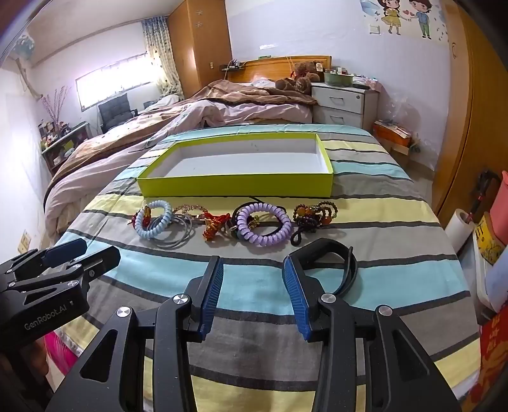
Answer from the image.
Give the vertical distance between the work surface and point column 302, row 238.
It's 0 millimetres up.
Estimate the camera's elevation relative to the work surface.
The camera is at 144 millimetres.
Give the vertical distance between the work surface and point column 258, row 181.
Its height is 21 millimetres.
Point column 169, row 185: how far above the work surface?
It's 19 millimetres up.
